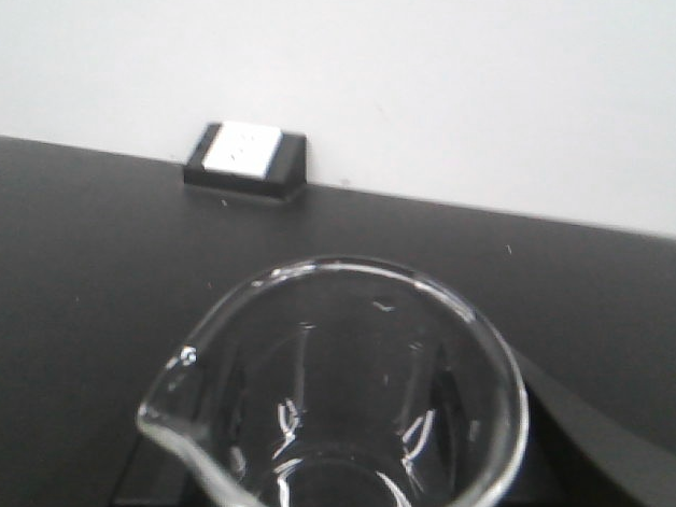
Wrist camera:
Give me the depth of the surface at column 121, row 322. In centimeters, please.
42.5 centimeters
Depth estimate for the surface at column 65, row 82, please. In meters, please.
0.809 meters
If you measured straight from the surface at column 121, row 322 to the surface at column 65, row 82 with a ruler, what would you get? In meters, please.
0.553 meters
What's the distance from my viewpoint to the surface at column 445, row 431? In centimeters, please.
10.9 centimeters
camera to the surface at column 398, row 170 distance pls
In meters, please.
0.720 meters
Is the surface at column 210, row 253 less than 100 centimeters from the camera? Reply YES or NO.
YES
